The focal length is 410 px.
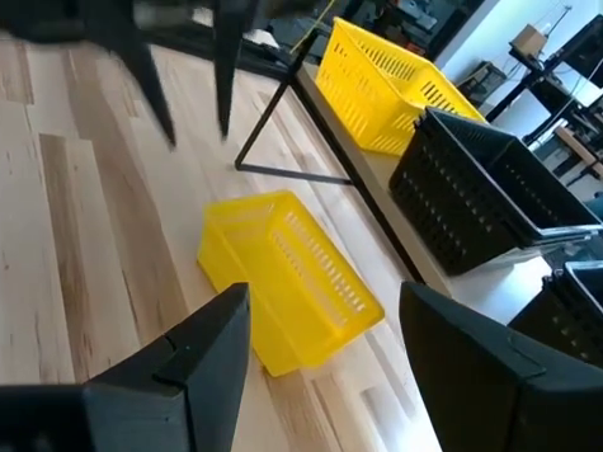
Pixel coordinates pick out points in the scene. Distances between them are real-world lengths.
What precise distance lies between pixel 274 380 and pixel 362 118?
0.227m

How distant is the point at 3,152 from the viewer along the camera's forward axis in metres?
0.330

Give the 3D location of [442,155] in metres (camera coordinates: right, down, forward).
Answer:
(0.094, -0.047, 0.276)

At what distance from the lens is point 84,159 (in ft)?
1.217

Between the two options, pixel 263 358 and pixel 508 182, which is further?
pixel 508 182

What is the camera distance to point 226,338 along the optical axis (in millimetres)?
76

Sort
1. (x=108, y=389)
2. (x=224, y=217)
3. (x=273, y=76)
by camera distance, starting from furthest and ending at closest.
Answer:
(x=273, y=76) > (x=224, y=217) > (x=108, y=389)

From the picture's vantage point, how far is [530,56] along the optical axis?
10.768 ft

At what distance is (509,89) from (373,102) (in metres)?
3.750

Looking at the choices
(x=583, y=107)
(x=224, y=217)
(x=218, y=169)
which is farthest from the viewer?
(x=583, y=107)

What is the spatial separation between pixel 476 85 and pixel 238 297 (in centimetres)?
415.1

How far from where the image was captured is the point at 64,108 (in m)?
0.399

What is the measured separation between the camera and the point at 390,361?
16.35 inches

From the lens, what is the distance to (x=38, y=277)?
0.281 meters

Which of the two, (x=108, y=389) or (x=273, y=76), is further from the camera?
(x=273, y=76)

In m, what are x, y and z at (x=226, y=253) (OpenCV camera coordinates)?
(-0.059, 0.022, 0.324)

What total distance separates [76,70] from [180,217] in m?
0.221

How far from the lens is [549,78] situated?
321.5 centimetres

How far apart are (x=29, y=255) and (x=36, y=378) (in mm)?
91

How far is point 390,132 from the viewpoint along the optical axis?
1.129ft

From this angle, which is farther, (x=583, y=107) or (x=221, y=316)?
(x=583, y=107)

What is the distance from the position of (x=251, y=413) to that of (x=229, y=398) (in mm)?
245

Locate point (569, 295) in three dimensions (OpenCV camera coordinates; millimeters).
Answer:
(140, 36, 217)
